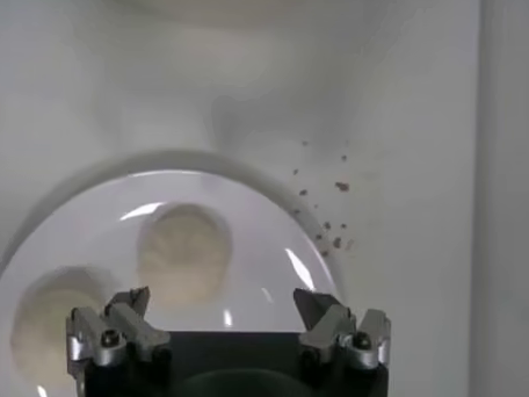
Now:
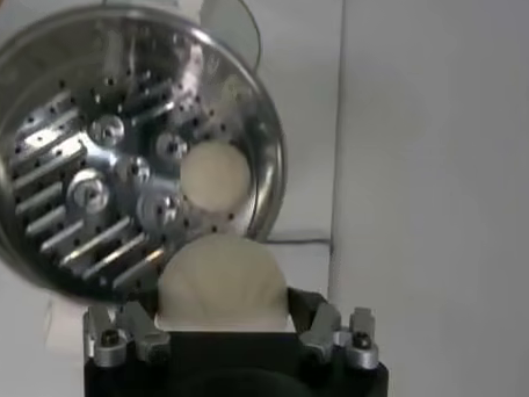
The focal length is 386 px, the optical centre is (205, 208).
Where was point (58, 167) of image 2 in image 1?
out of view
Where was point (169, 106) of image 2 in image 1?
out of view
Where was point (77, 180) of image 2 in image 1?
out of view
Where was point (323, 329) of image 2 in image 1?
on the gripper
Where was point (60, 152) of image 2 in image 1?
out of view
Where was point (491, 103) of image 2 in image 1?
out of view
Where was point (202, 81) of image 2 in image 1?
out of view
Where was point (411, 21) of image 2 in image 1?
out of view
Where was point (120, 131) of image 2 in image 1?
out of view
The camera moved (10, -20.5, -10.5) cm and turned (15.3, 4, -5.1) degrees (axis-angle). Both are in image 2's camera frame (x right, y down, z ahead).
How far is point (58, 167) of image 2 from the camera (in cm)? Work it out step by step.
Match in image 1: out of view, so can't triangulate
Depth by eye ≈ 39.7 cm
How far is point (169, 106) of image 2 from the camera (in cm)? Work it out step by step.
Match in image 1: out of view, so can't triangulate
Depth by eye ≈ 44.2 cm
